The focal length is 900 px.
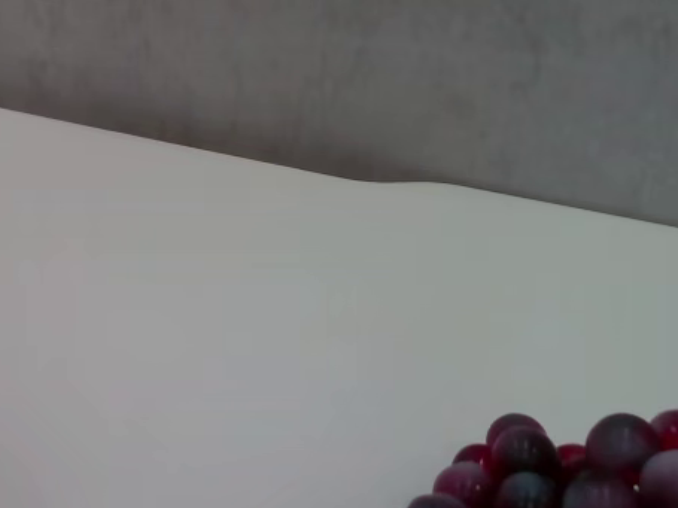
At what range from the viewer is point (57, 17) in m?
0.603

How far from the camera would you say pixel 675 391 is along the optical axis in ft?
1.287

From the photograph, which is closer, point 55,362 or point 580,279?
point 55,362

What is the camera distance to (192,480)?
0.307 m

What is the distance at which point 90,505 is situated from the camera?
29.1cm

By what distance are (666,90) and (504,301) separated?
0.158 meters

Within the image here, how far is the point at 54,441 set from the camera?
0.317m

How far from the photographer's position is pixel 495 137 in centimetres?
55.2

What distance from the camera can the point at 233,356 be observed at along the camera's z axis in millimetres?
379

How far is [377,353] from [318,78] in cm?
23.7

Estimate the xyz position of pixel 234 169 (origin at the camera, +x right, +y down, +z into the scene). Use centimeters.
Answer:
(-6.6, -5.4, 57.1)

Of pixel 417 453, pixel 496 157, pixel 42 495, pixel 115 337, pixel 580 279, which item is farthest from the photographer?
pixel 496 157

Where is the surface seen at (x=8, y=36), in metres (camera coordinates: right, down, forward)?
(-0.229, -0.151, 0.625)

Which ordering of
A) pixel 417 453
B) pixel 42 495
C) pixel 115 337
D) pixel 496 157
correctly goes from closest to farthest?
pixel 42 495, pixel 417 453, pixel 115 337, pixel 496 157

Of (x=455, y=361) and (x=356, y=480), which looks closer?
(x=356, y=480)

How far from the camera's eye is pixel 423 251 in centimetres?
49.0

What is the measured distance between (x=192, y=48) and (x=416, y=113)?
15.3cm

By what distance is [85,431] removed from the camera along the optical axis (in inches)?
12.77

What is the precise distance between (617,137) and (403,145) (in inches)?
5.07

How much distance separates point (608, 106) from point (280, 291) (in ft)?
0.730

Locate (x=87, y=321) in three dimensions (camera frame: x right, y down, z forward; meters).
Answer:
(-0.110, 0.029, 0.391)

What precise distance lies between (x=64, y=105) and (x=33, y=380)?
13.60 inches
